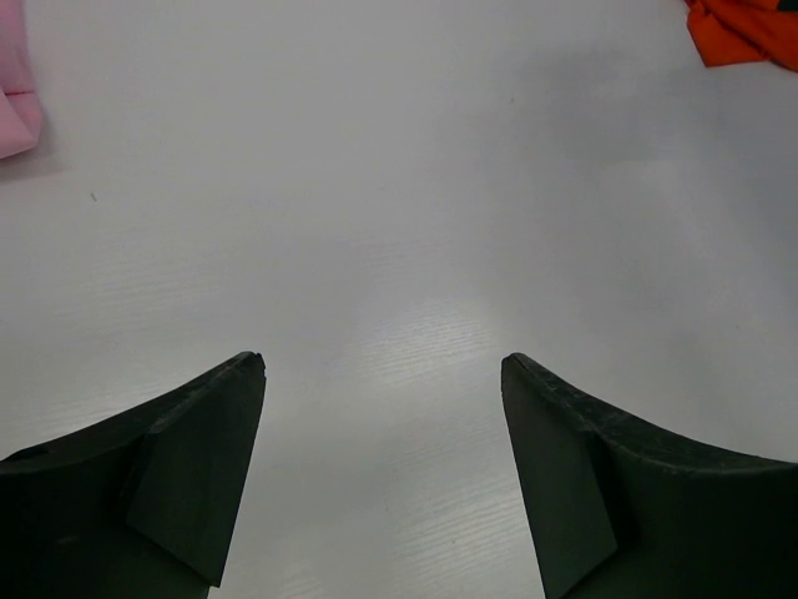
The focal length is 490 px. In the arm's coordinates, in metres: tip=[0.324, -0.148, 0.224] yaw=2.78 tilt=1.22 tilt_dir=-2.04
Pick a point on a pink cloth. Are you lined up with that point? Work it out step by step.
Pink cloth: at (20, 111)
Spot straight below the gripper: (316, 419)
Error right in the image ≈ -0.206 m
Error up in the image ≈ 0.192 m
Image right, in the arm's axes = (cos(yaw), sin(yaw)) = (cos(2.78), sin(2.78)) = (-0.935, 0.354)
Image up, in the arm's axes = (-sin(yaw), cos(yaw)) = (-0.354, -0.935)
Move = error right × image right + error up × image up = -0.206 × (-0.935, 0.354) + 0.192 × (-0.354, -0.935) = (0.125, -0.252) m
Goal = tip + move = (0.324, -0.148) + (0.125, -0.252) = (0.449, -0.400) m
Length of the move = √(0.125² + (-0.252)²) = 0.281 m
Lined up (within 0.02 m)? 0.281 ≥ 0.02, so no
